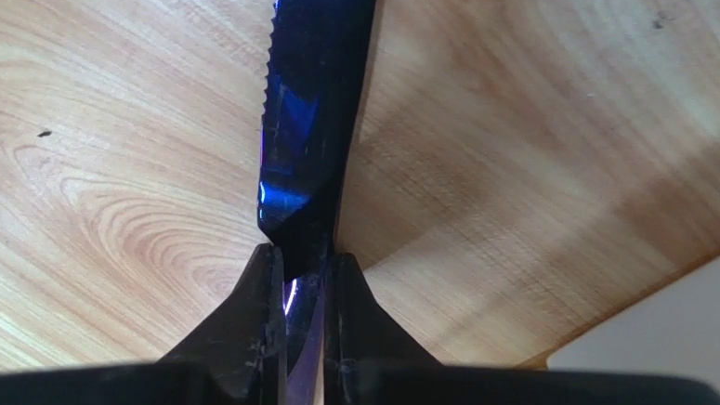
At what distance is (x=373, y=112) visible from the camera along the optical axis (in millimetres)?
125

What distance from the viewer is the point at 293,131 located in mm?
125

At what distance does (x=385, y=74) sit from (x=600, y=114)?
0.042 metres

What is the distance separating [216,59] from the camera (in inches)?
4.84

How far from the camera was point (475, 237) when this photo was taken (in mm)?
141

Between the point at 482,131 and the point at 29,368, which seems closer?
the point at 482,131

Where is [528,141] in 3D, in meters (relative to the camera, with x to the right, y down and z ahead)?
(0.034, -0.012, 0.125)

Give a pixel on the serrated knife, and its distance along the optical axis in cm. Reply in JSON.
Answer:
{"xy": [325, 70], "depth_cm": 11.8}

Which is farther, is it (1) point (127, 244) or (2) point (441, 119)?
(1) point (127, 244)

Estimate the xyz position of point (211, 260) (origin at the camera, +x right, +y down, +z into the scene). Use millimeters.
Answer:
(-40, 16, 159)

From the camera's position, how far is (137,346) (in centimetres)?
18.9

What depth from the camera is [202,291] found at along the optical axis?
167 millimetres

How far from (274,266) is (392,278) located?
36 mm

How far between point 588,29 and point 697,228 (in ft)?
0.171

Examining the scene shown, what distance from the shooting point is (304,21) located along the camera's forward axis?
113mm

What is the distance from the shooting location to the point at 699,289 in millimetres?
134

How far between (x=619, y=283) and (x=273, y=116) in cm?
8.8

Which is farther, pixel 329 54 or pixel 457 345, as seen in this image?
pixel 457 345
